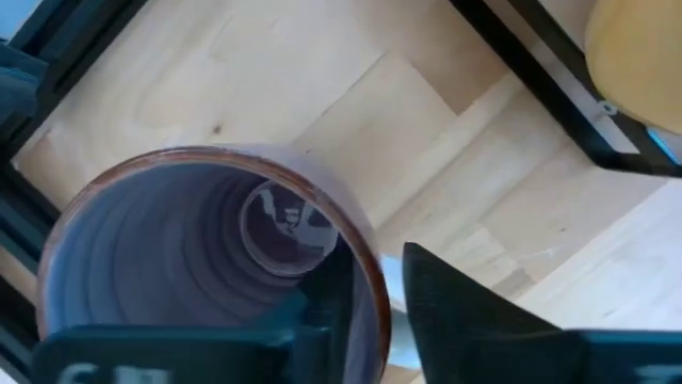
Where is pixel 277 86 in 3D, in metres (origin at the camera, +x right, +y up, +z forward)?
(-0.033, 0.054, 0.172)

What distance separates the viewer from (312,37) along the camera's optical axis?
6.61 inches

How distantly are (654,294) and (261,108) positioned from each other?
0.224m

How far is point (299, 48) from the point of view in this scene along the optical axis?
0.554 ft

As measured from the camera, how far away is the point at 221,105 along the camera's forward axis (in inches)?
6.89

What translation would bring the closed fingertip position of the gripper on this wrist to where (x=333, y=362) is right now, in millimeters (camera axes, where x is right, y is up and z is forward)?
(-12, -12, -46)

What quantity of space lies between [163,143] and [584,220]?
0.220 metres

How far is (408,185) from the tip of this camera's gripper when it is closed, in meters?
0.074

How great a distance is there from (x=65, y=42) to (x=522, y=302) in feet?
0.854

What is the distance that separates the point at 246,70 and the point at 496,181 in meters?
0.137

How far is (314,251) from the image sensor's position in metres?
0.174

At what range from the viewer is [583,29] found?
0.161 meters

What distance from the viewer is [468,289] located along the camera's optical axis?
7.3 centimetres

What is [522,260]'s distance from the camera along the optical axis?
0.584 ft

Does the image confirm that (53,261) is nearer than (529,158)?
Yes

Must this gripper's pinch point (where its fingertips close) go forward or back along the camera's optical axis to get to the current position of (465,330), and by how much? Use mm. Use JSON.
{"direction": "back", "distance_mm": 48}

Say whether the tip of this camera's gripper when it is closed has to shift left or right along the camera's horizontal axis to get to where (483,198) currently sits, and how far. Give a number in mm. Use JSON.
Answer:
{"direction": "right", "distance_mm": 60}

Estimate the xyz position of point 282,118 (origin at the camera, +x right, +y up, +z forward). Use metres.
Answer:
(-0.031, 0.039, 0.175)

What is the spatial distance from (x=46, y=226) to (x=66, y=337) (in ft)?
0.616

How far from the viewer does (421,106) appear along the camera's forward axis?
0.557 feet

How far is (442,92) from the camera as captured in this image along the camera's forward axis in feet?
0.553

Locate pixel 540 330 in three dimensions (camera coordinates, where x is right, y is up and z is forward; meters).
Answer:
(0.033, -0.022, 0.057)

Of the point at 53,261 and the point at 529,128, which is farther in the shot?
the point at 529,128

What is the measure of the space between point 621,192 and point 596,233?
2.3 cm
